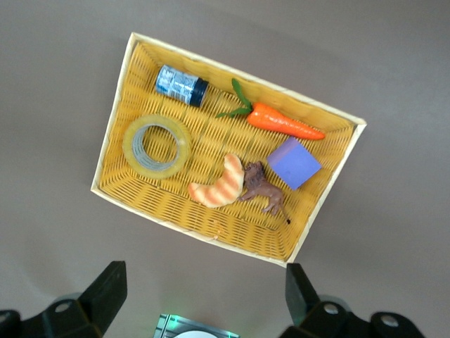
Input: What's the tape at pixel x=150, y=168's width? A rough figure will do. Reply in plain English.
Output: Edge to edge, the tape at pixel x=150, y=168 spans 11 centimetres.
